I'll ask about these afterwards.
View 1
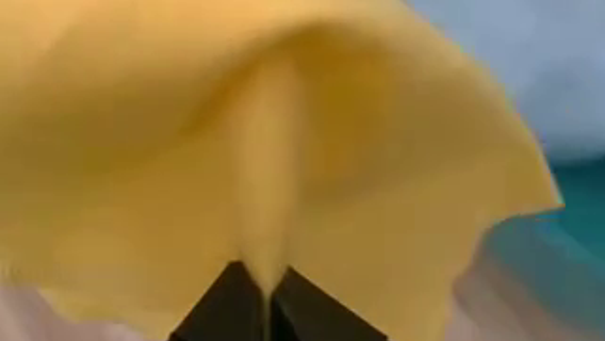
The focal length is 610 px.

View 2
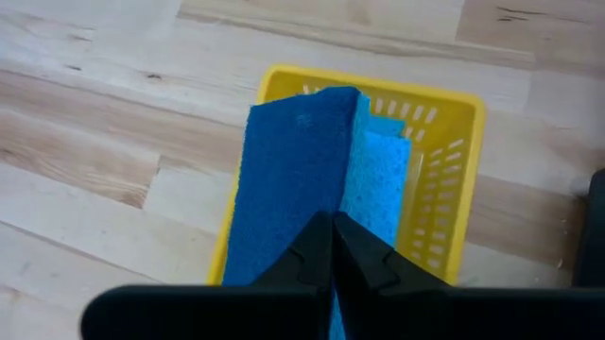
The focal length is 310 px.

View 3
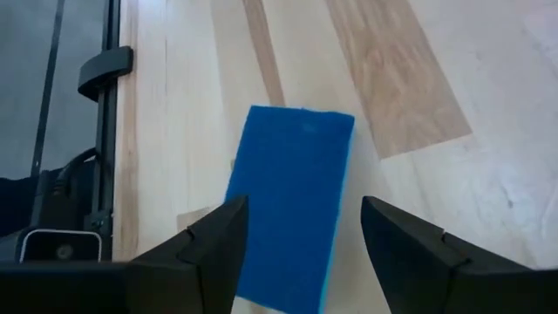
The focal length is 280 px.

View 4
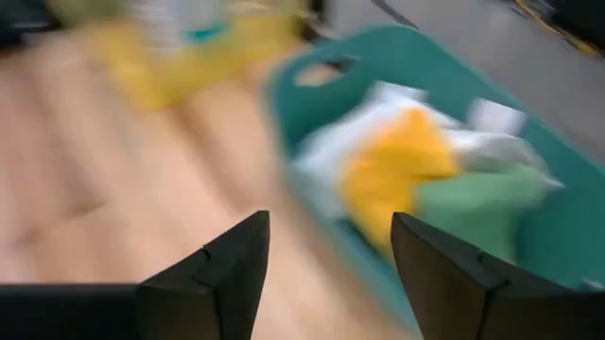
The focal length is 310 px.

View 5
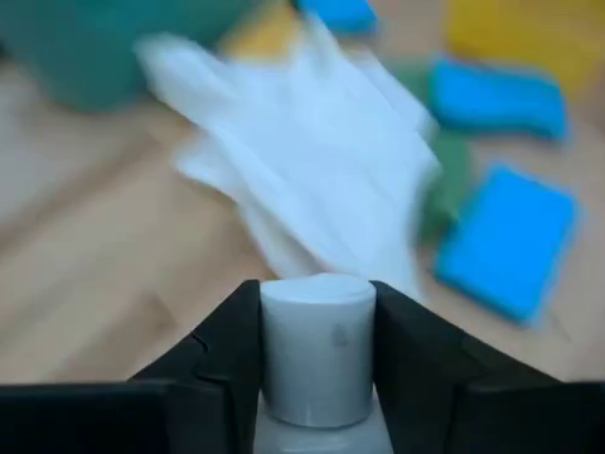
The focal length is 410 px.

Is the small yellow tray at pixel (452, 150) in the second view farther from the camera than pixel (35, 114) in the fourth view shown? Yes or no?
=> No
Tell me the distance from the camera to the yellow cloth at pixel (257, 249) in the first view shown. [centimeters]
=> Roughly 10.2 centimeters
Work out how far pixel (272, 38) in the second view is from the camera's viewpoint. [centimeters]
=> Roughly 24.4 centimeters
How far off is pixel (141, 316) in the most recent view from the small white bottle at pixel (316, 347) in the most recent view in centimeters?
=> Roughly 20.2 centimeters
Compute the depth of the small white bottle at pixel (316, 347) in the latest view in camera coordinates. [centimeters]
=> Roughly 8.1 centimeters
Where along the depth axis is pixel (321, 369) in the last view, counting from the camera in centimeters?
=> Roughly 8.1 centimeters
